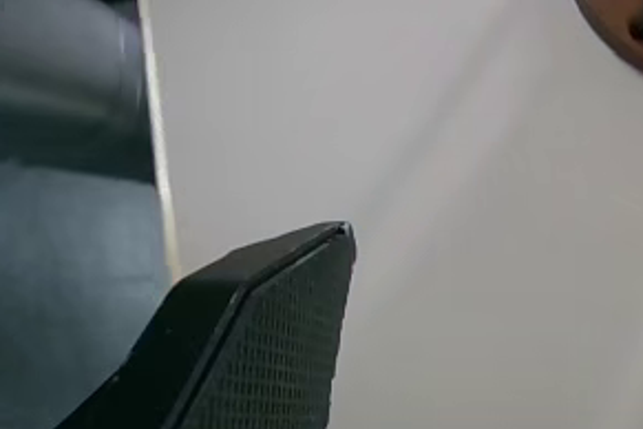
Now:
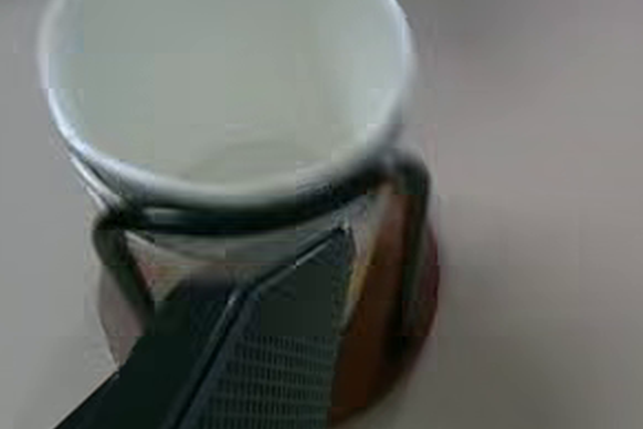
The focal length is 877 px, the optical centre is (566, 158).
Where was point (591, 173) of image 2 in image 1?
out of view
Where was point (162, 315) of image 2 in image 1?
on the gripper
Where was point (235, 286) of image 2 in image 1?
on the gripper
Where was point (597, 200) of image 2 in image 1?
out of view
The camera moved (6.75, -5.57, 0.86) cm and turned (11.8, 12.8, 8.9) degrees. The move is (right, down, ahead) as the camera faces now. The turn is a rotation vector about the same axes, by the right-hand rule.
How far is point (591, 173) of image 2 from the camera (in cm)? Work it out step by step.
In image 1: out of view, so can't triangulate
Depth by eye ≈ 35.2 cm
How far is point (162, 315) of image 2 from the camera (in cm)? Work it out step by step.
In image 1: it moves with the camera, so can't triangulate
Depth by eye ≈ 7.4 cm
